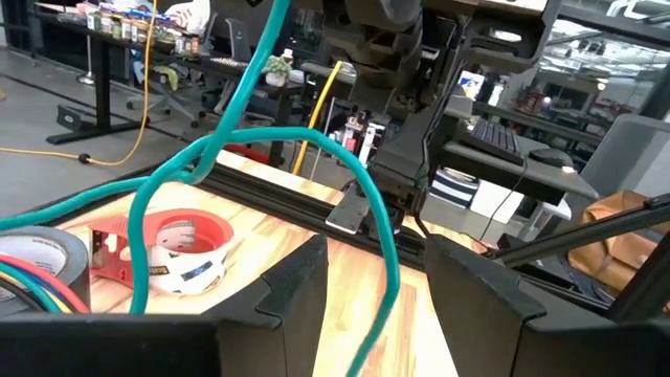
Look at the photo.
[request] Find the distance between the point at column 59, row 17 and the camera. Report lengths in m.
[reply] Approximately 1.9 m.
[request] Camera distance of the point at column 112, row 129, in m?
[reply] 2.6 m.
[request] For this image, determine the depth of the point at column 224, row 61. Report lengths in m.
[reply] I'd say 1.9 m.
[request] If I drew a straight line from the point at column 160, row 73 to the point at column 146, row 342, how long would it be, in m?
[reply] Roughly 3.6 m in a straight line.
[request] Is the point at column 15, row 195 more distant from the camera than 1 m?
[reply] yes
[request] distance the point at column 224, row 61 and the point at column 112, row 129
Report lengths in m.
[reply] ~1.3 m
